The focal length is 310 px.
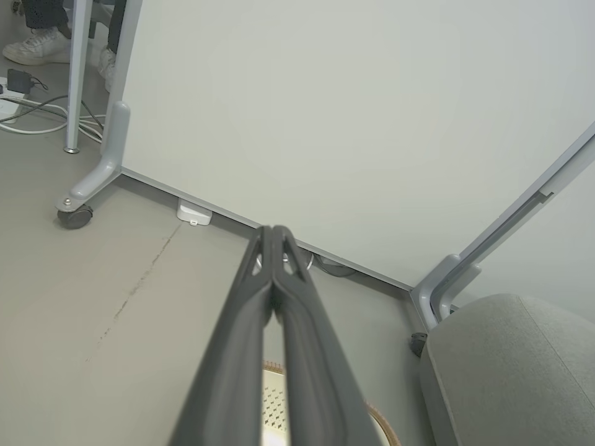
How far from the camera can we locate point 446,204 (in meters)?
0.794

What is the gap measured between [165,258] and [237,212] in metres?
0.222

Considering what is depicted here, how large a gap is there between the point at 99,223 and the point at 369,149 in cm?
66.0

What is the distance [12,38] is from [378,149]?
65.35 inches

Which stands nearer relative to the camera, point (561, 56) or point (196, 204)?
point (561, 56)

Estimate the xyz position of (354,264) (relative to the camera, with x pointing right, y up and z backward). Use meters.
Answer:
(0.170, -0.124, -0.916)

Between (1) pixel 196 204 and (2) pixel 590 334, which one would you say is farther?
(1) pixel 196 204

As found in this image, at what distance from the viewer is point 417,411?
71.6 cm

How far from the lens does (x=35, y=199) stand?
0.648 metres

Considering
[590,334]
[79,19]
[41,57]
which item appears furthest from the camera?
[41,57]

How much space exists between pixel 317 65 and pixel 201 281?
541 millimetres

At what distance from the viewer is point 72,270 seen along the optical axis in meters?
0.571

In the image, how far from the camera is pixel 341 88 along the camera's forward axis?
2.097 feet

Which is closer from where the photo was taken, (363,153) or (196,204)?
(363,153)

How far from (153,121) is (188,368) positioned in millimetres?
544

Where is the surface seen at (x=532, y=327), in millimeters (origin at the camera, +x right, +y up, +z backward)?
(419, -186, -554)

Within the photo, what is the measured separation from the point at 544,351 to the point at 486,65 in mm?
540

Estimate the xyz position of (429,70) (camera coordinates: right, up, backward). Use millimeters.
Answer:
(268, 312, -616)

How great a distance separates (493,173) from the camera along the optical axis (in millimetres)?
741

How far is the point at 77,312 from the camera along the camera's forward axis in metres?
0.519

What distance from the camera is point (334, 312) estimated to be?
837 mm

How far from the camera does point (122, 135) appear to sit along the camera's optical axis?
0.702 m

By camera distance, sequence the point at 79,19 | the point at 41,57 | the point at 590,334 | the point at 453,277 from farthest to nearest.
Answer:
1. the point at 41,57
2. the point at 453,277
3. the point at 79,19
4. the point at 590,334
